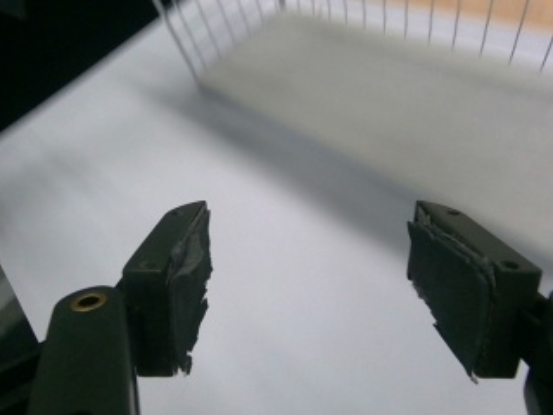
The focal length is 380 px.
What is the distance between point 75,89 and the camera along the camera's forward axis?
532 mm

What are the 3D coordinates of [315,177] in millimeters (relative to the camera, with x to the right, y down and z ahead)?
(34, -27, 332)

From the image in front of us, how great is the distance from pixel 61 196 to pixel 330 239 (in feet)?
1.003

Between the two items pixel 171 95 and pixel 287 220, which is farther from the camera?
pixel 171 95

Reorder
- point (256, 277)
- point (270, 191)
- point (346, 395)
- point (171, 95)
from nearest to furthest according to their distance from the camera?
1. point (346, 395)
2. point (256, 277)
3. point (270, 191)
4. point (171, 95)

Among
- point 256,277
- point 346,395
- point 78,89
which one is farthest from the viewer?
point 78,89

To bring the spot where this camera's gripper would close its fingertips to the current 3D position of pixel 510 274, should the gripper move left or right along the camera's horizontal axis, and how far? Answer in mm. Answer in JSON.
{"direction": "right", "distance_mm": 33}

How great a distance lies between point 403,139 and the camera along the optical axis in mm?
324

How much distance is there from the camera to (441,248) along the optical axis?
3.34 inches

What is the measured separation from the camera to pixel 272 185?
0.342 metres

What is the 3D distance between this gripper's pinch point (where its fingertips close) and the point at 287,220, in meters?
0.203

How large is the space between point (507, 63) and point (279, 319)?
30.4 cm

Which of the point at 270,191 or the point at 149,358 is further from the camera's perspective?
the point at 270,191

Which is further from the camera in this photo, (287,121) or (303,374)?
(287,121)

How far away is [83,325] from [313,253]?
23.9 cm

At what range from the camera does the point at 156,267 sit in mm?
70

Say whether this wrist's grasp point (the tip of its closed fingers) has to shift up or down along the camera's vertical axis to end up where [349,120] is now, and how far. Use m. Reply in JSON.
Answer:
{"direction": "up", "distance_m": 0.089}

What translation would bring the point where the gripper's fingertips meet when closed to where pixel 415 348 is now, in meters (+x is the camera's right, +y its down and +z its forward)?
(0.079, 0.082, 0.123)

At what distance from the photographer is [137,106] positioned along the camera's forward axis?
1.535 feet

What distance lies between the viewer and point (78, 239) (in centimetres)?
37.0

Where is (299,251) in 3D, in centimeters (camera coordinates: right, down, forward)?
(1.8, 3.5, 29.7)

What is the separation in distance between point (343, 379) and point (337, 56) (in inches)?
12.75

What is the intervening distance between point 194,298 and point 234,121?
340 millimetres

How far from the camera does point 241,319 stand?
0.279m

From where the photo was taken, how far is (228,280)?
299mm

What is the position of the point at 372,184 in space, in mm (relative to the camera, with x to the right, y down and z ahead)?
(79, -19, 311)

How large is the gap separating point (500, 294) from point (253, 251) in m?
0.249
